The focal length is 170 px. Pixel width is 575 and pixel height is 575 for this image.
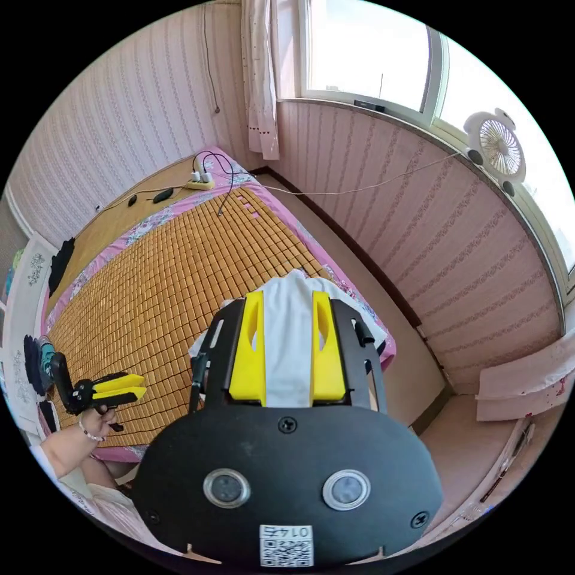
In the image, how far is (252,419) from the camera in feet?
0.145

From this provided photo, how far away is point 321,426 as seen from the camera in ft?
0.139

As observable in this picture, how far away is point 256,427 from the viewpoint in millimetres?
42

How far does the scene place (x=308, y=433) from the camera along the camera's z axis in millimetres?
40

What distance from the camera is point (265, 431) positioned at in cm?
4.1

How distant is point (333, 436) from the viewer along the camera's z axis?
3.9 centimetres

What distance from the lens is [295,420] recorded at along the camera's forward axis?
45 millimetres
